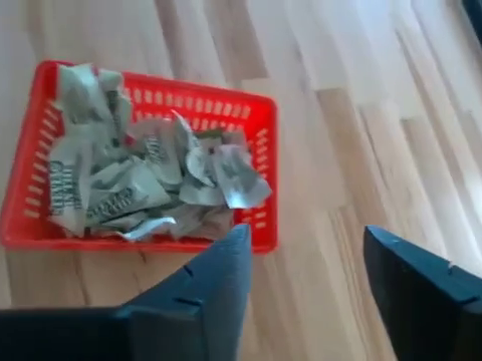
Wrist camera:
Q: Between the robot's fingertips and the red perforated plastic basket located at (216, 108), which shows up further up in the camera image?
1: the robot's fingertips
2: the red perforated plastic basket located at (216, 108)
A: 2
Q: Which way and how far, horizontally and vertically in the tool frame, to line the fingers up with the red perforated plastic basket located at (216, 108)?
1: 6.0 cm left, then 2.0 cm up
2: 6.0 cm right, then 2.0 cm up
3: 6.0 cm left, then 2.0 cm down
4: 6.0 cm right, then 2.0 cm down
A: 1
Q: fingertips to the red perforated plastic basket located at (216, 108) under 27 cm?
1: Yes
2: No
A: 1
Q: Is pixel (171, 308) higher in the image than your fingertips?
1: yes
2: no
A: 2
